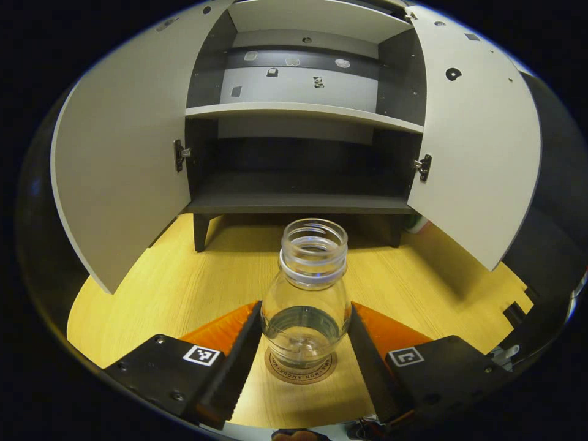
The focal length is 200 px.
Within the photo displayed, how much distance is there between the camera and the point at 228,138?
492 mm

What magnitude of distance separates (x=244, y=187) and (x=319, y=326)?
1.111ft

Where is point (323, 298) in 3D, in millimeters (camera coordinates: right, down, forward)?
(16, 51, 103)

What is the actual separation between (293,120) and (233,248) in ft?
1.346

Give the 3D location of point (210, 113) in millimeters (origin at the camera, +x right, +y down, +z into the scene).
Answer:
(-135, -191, 247)

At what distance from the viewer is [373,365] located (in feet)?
0.212

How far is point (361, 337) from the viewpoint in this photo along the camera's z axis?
0.310 feet

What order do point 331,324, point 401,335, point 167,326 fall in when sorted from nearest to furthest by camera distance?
1. point 401,335
2. point 331,324
3. point 167,326

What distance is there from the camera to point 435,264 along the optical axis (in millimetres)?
339

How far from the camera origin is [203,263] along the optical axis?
33.5 centimetres

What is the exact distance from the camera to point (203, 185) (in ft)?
1.281

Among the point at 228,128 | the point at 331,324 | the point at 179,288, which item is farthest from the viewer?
the point at 228,128

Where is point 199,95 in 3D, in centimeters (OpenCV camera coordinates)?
(-20.7, -30.0, 30.0)

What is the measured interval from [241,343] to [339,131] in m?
0.581

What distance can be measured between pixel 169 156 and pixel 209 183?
18.0 cm

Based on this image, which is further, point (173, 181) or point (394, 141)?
point (394, 141)

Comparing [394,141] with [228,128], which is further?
[228,128]

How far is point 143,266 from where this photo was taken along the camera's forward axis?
12.22 inches

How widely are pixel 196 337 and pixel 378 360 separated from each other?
0.097m

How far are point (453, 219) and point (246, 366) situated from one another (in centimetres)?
32.2

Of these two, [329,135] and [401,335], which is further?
[329,135]

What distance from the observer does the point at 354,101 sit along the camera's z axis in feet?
1.542

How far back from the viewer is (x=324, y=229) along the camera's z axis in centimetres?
10.9
